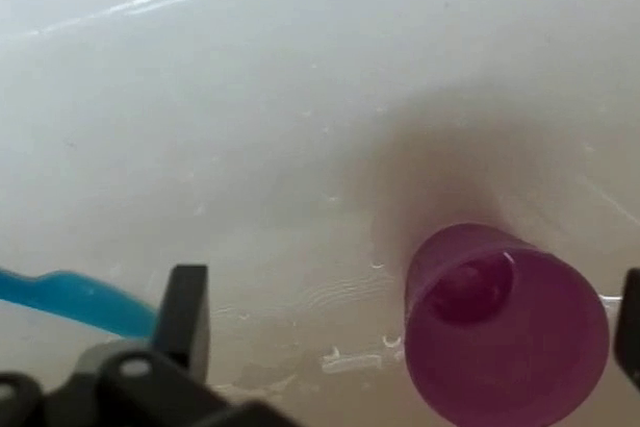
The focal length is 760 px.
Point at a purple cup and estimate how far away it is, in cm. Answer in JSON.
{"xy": [504, 355], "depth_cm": 34.2}
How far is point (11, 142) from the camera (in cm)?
36.4
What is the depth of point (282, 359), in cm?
38.9
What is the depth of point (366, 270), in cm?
37.6
